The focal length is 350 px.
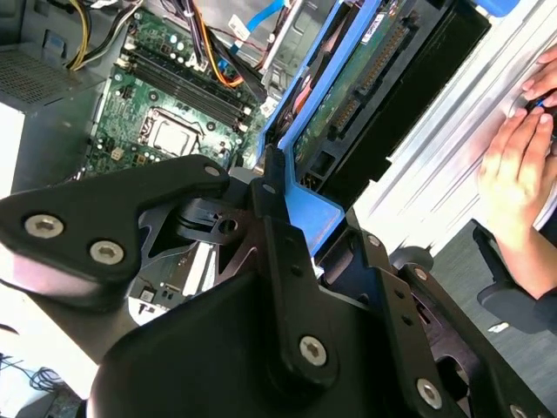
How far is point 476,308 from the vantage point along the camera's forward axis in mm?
1743

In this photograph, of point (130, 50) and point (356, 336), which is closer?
point (356, 336)

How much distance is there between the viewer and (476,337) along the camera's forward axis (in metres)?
0.102

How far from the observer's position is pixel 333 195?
140 millimetres

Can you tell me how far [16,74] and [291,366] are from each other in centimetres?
38.8

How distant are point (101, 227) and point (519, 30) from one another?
1.599 ft

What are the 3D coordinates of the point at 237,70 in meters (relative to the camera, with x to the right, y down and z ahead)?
(-0.039, -0.132, 0.334)

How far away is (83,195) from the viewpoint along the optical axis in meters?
0.078

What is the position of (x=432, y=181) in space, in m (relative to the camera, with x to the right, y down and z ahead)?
(0.215, -0.034, 0.479)

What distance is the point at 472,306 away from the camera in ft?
5.685

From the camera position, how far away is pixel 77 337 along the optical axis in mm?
62

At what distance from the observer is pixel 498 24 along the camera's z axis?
38.5cm

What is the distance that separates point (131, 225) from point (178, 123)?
36.8 centimetres

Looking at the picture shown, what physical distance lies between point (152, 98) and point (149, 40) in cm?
6.4

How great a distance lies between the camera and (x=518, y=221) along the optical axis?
0.448m

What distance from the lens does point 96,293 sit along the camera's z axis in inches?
2.55

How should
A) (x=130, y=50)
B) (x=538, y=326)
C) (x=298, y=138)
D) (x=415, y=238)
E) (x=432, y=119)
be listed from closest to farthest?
(x=298, y=138) → (x=130, y=50) → (x=432, y=119) → (x=415, y=238) → (x=538, y=326)

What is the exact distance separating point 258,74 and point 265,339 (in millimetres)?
313

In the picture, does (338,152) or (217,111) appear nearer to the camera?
(338,152)

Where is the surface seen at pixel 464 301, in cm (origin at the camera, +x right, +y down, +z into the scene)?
(94.0, 48.1, 172.0)

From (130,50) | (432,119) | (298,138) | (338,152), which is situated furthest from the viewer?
(432,119)

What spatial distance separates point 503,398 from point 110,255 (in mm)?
96
